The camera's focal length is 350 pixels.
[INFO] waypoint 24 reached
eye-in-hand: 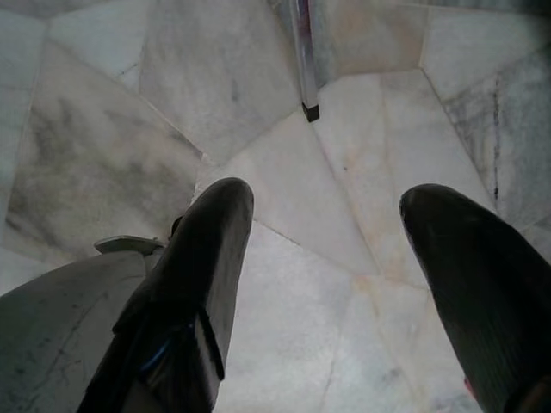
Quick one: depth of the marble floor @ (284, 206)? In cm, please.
63.6 cm.
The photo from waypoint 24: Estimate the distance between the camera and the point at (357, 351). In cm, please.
67.1 cm.
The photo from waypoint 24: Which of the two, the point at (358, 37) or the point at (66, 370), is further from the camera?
The point at (358, 37).
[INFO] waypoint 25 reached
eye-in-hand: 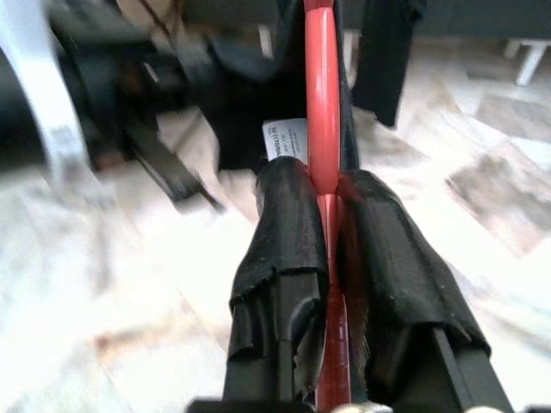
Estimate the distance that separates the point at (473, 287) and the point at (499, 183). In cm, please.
40.7 cm.
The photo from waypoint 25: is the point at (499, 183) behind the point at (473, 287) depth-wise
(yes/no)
Yes.
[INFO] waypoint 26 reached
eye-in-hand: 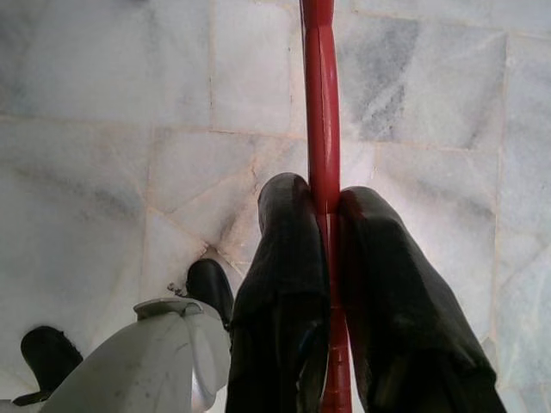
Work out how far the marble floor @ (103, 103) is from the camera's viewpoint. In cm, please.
62.6 cm.
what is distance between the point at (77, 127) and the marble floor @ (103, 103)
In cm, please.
6.3 cm.
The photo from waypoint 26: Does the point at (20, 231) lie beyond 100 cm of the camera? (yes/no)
No.
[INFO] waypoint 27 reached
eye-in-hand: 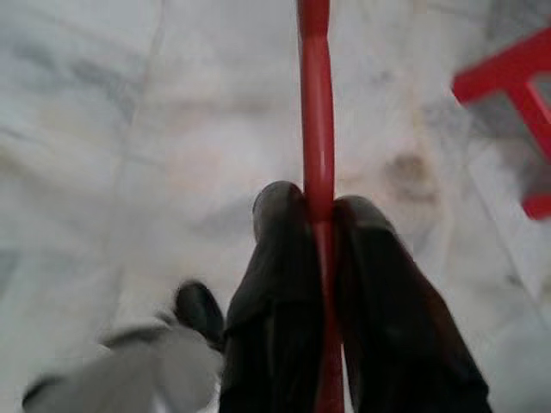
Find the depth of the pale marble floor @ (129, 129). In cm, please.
63.9 cm.
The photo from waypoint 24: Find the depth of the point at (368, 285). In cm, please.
66.1 cm.
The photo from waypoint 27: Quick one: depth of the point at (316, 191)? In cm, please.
9.2 cm.
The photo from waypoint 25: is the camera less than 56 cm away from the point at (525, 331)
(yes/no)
No.
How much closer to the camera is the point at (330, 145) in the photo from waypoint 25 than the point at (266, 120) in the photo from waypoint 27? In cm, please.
57.8 cm.
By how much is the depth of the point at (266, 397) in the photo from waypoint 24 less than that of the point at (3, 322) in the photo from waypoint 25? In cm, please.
27.5 cm.
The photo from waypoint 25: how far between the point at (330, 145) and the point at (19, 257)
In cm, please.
130.0 cm.
